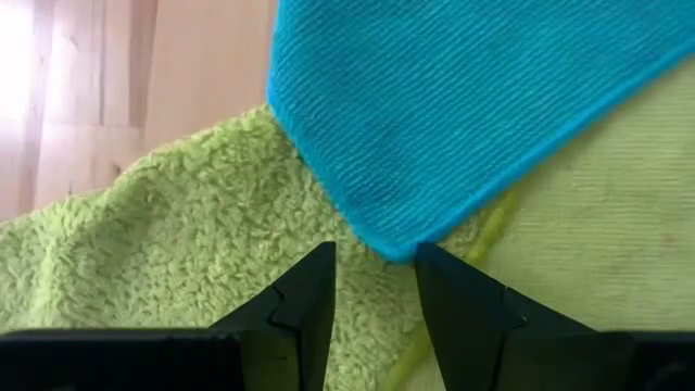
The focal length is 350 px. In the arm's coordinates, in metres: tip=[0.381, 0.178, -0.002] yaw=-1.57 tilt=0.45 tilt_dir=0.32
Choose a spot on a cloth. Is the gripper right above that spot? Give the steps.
Cloth: pixel (430, 92)
Spot straight below the gripper: (382, 259)
Gap right in the image ≈ 0.016 m
Gap up in the image ≈ 0.051 m
Image right, in the arm's axes = (cos(yaw), sin(yaw)) = (cos(-1.57), sin(-1.57)) = (0.001, -1.000)
Image up, in the arm's axes = (-sin(yaw), cos(yaw)) = (1.000, 0.001)
Move = gap right × image right + gap up × image up = 0.016 × (0.001, -1.000) + 0.051 × (1.000, 0.001) = (0.051, -0.016) m
Goal = tip + move = (0.381, 0.178) + (0.051, -0.016) = (0.432, 0.162) m
Length of the move = √(0.051² + (-0.016)²) = 0.053 m
Lined up (within 0.02 m)? 0.053 ≥ 0.02, so no
